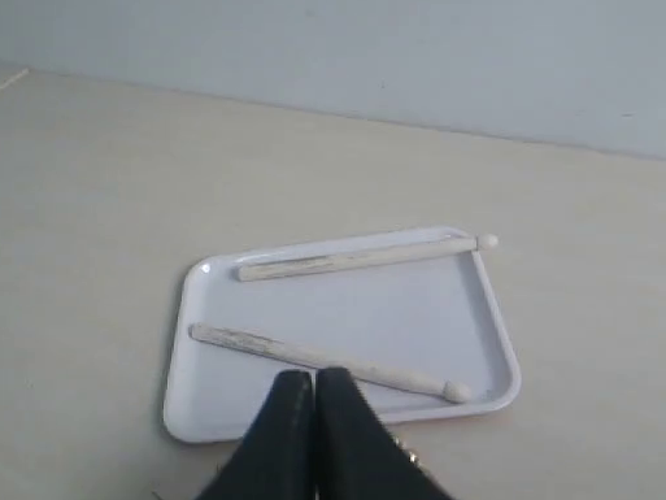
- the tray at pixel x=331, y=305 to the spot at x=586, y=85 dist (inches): 12.8
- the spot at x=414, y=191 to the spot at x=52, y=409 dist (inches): 15.0
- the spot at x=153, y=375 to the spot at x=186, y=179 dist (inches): 10.4
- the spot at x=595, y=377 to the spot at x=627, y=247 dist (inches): 5.7
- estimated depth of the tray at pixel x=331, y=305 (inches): 21.2
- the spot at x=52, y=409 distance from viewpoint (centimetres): 48.9
